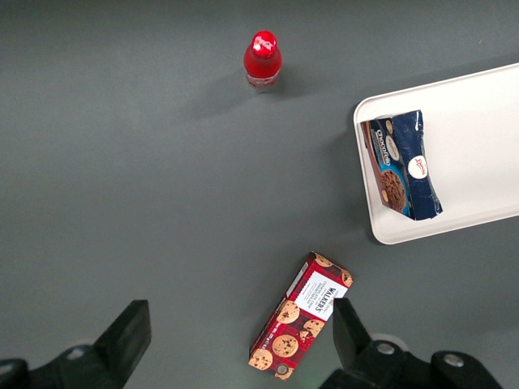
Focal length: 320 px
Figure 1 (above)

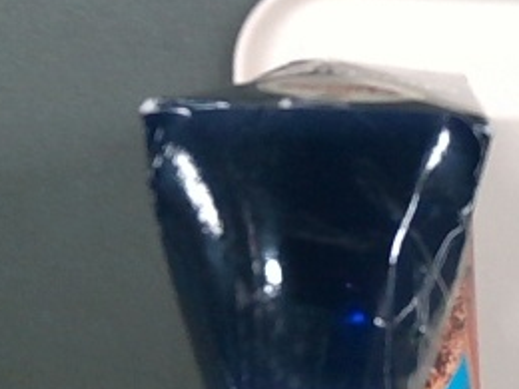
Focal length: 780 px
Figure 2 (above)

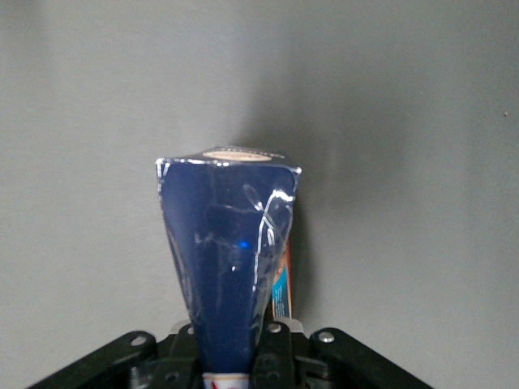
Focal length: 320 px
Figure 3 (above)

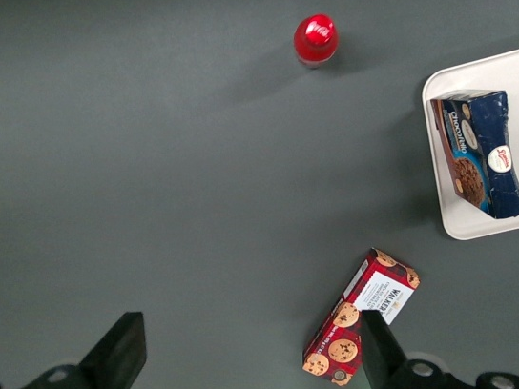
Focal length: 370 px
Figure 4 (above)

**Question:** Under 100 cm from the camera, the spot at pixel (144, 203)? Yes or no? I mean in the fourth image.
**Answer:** yes

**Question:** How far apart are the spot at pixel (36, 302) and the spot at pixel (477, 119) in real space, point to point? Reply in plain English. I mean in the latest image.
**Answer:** Looks like 69.2 cm.

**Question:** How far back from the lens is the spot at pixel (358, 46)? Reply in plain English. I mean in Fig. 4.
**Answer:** Estimated at 49.3 cm.

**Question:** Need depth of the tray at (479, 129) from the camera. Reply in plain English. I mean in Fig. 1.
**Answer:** Depth: 51.2 cm.

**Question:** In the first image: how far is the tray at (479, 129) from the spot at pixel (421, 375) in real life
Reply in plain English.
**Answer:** 54.3 cm

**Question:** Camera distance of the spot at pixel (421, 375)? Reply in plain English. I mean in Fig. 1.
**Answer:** That's 9.7 cm.

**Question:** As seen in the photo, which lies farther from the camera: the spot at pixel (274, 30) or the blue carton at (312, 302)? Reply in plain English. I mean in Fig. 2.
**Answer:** Farther: the spot at pixel (274, 30)

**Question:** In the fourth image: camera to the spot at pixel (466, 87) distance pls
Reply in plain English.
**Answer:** It's 48.8 cm away.

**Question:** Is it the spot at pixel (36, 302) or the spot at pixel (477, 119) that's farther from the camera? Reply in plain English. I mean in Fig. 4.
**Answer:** The spot at pixel (36, 302) is the more distant one.

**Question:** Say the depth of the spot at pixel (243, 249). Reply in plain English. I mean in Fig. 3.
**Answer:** That's 9.0 cm.

